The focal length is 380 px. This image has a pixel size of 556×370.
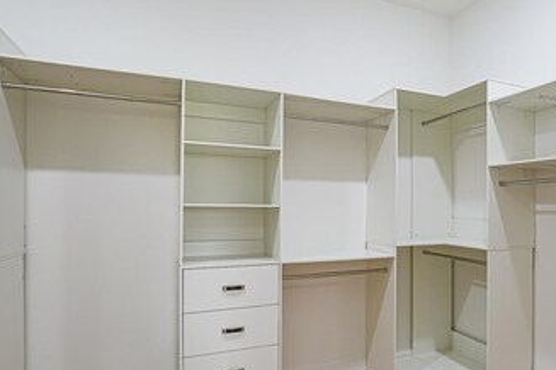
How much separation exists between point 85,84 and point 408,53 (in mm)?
2317

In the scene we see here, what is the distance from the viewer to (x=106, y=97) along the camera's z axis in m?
2.41

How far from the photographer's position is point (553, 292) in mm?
2133

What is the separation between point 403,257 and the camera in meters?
2.90

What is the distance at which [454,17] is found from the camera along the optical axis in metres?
3.19

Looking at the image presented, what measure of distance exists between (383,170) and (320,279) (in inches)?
36.2

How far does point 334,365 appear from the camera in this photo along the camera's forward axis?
275 cm

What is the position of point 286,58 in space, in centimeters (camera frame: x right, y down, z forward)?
(11, -89, 284)

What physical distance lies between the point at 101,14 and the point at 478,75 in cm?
264

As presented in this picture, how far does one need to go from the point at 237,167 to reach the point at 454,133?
177cm

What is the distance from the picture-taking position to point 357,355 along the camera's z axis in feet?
9.19

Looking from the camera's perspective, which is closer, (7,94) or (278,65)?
(7,94)

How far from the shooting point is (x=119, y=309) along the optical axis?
2.52 metres

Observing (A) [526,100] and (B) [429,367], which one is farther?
(B) [429,367]

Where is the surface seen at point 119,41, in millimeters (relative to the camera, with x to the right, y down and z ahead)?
(-888, -845, 2596)

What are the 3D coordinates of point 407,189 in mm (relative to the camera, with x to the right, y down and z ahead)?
(1063, 40, 2909)

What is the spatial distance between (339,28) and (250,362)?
2432mm

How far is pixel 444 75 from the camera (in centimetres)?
323

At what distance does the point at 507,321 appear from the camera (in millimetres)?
2182

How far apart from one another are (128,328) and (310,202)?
140cm

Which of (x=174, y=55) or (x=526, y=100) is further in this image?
(x=174, y=55)
